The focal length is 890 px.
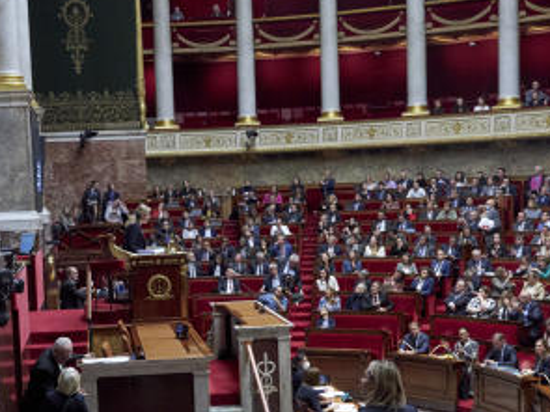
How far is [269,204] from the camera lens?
81.0ft

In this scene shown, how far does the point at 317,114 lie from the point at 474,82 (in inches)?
210

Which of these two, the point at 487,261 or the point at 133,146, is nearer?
the point at 487,261

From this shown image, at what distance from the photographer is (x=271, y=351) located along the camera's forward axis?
10594 mm

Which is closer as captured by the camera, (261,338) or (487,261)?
(261,338)

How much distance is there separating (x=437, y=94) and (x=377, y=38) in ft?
11.8

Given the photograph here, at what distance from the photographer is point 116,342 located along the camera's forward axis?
419 inches

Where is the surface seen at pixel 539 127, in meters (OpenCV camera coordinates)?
(7.14, -2.09, 25.30)

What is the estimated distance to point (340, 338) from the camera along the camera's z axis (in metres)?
15.2

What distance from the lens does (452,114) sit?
26563 millimetres

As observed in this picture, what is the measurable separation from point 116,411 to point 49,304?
7.24m

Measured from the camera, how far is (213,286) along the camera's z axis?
17.1m

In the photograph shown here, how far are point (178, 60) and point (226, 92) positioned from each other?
2.09 metres

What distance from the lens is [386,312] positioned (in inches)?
637

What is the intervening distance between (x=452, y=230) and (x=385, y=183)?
13.9ft

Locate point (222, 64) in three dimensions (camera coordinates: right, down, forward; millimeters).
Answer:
(-1916, -5065, 32268)

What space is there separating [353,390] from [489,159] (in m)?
13.8

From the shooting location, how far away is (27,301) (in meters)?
11.6

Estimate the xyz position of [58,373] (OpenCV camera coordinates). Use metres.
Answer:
(-2.00, 1.55, 8.00)

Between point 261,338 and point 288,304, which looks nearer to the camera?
point 261,338

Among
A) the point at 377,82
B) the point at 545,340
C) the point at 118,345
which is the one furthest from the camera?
the point at 377,82

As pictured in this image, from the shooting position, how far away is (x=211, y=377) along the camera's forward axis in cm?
1150

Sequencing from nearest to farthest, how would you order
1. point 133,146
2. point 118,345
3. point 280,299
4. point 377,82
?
point 118,345 → point 280,299 → point 133,146 → point 377,82
